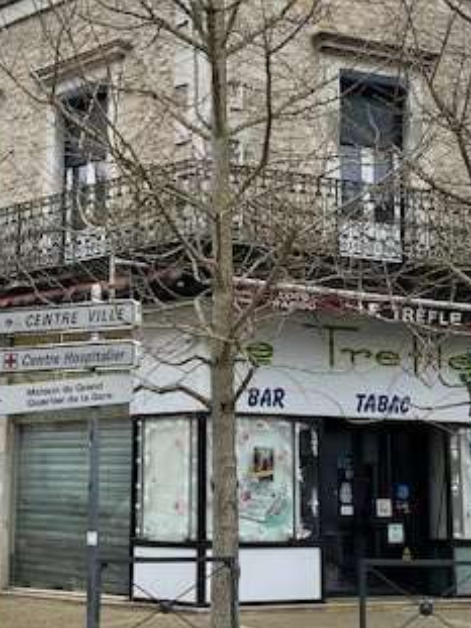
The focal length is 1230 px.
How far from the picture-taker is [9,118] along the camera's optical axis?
18449 millimetres

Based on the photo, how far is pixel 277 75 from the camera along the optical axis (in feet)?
52.1

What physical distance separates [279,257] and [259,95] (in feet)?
17.3

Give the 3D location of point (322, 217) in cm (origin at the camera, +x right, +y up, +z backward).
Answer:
(98, 109, -1381)

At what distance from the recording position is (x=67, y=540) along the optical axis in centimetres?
1676

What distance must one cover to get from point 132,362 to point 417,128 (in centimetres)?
675

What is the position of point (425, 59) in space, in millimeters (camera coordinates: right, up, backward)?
(2026, 2716, -13021)

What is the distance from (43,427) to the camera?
1738 centimetres

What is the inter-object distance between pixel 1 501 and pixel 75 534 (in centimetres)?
142

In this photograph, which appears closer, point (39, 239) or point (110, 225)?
point (110, 225)

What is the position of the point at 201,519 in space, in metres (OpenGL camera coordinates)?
(-0.42, -2.52, -15.13)

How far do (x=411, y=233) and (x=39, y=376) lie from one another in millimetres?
5412

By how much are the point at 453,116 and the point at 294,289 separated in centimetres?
311

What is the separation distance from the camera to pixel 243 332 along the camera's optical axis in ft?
41.3

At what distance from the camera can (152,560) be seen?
10.5 m

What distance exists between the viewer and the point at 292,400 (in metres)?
15.7

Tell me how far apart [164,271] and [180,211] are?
29.5 inches

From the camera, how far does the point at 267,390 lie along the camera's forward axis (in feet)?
51.0

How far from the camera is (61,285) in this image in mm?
16110

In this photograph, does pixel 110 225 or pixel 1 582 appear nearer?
pixel 110 225

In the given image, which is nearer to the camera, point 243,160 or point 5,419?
point 243,160
